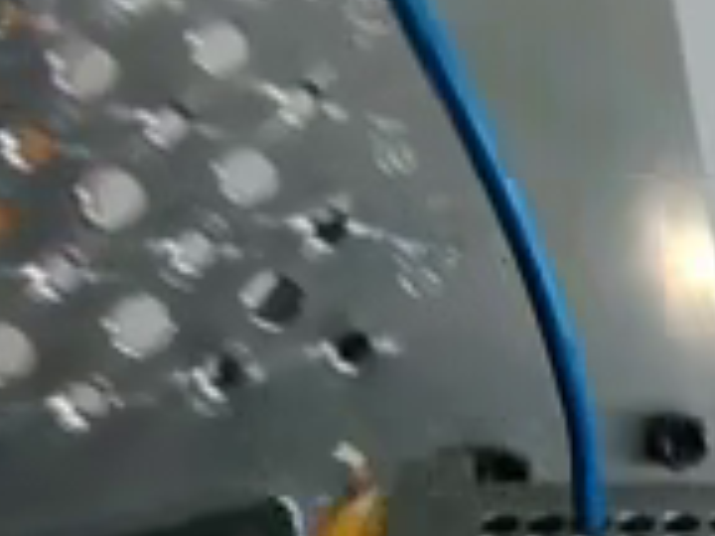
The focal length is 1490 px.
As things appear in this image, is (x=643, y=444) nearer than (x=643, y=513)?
No

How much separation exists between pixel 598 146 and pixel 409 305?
0.040m

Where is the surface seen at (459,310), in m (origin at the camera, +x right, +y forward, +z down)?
(0.016, 0.239, 0.007)

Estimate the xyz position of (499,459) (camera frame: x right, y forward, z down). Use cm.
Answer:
(2.2, 23.9, 3.1)

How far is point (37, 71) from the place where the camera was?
0.770ft

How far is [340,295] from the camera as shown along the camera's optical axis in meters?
0.238

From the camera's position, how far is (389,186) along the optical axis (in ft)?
0.781

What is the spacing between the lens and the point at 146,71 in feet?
0.774

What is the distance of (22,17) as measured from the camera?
0.235m

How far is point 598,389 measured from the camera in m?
0.240

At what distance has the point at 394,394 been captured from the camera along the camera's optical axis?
238 mm

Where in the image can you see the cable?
(474,126)

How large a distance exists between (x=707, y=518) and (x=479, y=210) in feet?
0.413

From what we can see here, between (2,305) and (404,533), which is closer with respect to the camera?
(404,533)

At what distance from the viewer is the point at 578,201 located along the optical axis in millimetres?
240

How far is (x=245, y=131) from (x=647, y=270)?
2.65 inches
